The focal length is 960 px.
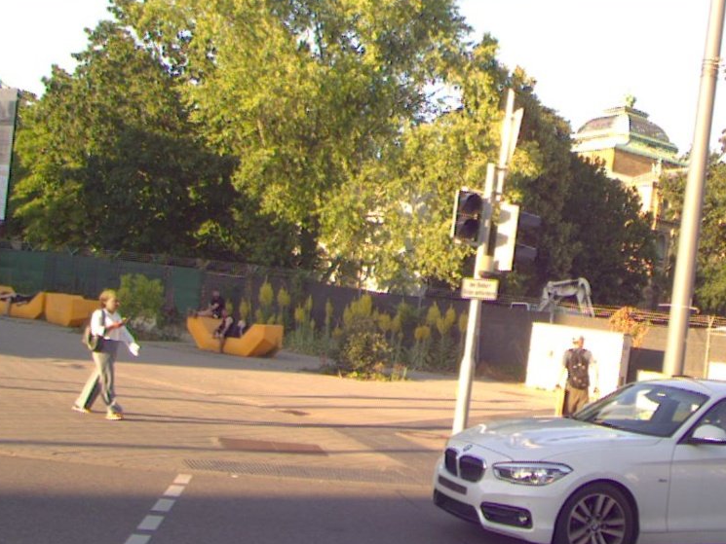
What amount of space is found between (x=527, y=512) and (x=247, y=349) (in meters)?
21.2

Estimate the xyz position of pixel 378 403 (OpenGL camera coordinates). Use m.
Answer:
(0.33, -2.57, -19.46)

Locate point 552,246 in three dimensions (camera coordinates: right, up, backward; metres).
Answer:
(12.43, 1.64, -62.43)

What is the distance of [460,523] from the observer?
327 inches

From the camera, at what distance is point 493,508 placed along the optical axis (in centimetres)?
699

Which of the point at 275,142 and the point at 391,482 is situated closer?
the point at 391,482

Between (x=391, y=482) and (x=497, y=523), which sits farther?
(x=391, y=482)

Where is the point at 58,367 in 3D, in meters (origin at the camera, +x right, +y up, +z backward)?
(-6.16, -1.93, -20.46)

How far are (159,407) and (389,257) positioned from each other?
114ft

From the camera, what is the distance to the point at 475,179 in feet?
141

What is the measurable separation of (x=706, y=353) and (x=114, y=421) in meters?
19.2

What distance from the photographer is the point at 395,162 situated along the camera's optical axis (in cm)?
4853

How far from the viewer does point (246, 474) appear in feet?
32.7

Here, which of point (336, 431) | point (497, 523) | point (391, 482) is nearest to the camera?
point (497, 523)

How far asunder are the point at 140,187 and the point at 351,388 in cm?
3166

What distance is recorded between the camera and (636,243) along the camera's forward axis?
65.4 meters

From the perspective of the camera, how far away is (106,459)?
9.98 metres

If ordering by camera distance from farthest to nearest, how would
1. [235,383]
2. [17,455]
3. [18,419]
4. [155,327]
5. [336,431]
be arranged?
1. [155,327]
2. [235,383]
3. [336,431]
4. [18,419]
5. [17,455]

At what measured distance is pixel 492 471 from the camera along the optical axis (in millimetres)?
7153

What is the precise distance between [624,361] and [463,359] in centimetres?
558

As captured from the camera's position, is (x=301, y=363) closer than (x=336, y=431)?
No

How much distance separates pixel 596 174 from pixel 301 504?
206 ft

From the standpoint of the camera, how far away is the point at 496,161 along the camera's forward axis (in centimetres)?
4550
